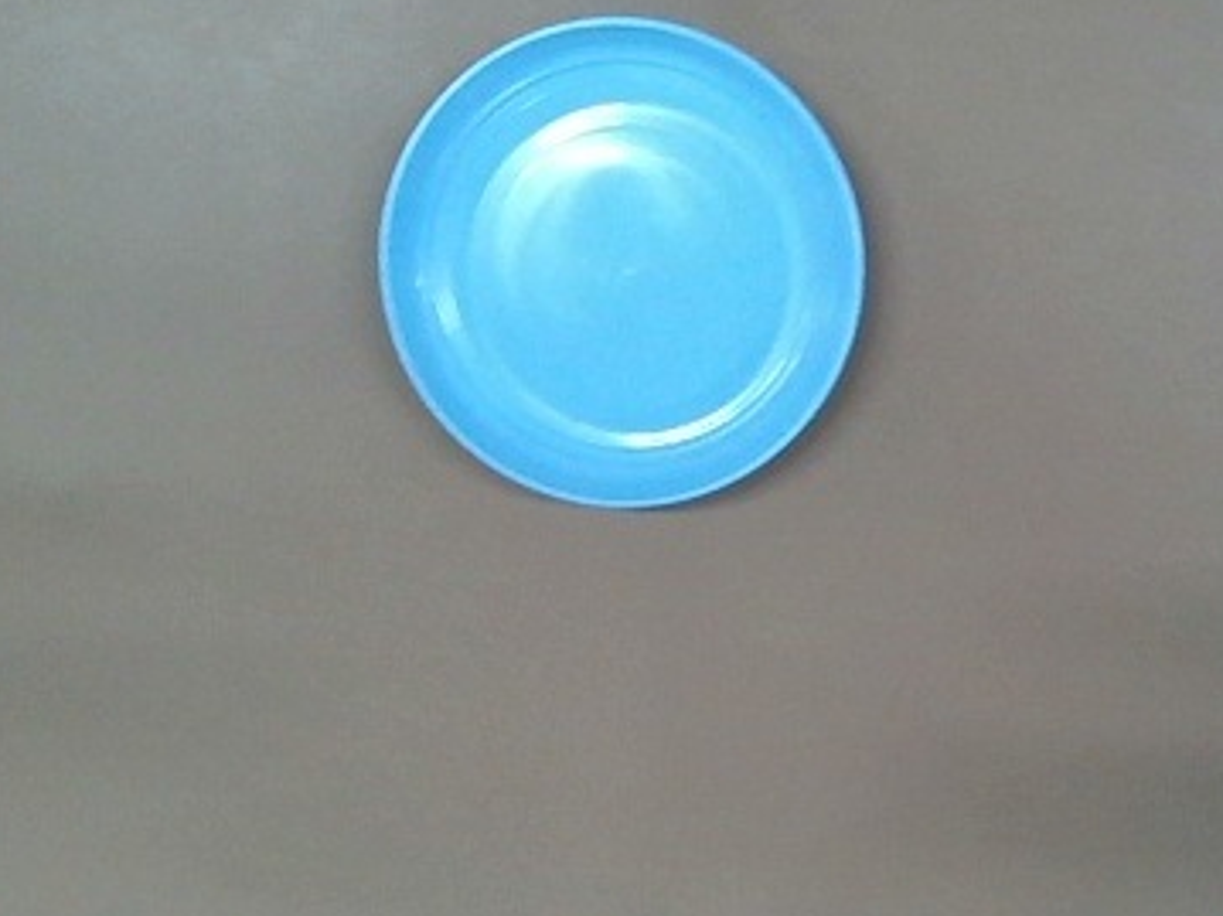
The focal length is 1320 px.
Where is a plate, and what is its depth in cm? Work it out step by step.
Location: (618, 223)
Edge pixels: (621, 18), (621, 505)
Apparent span = 505 - 18 = 487 px
Real span ~ 20.3 cm
Distance from the camera = focal length * real span / apparent span = 1320 * 20.3 / 487 = 55.0 cm
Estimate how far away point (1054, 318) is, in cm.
56.9
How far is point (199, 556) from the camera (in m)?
0.597
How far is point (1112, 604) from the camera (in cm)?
59.2
